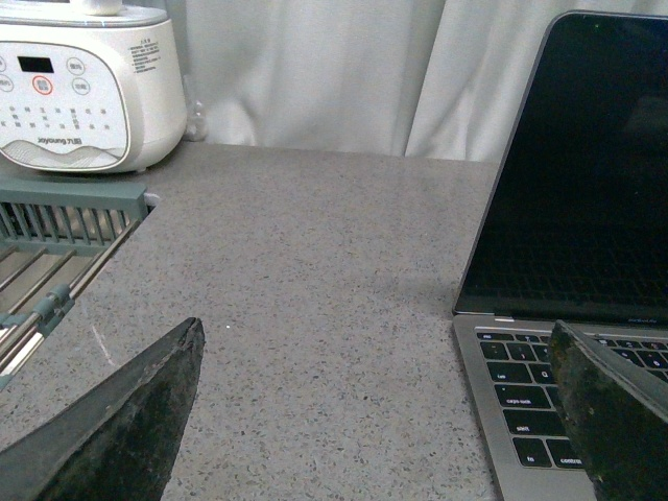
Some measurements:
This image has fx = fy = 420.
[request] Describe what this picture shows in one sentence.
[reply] A speckled grey counter holds an open laptop on the right, with a white cooker and a green-grey rack on the left, and two dark gripper fingers reach in from the bottom.
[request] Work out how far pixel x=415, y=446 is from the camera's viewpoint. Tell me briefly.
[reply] Close to 0.240 meters.
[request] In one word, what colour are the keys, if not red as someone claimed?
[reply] Black
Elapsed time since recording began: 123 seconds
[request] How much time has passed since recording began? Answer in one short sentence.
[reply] 123 seconds have passed since recording began.
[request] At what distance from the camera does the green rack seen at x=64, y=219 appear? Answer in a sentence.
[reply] Its depth is about 0.499 meters.
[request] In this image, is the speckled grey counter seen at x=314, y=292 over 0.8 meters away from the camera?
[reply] No.
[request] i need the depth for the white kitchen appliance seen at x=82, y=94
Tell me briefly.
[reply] Estimated at 0.434 meters.
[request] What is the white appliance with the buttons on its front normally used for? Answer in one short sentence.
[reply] It is normally used for cooking food, such as rice.
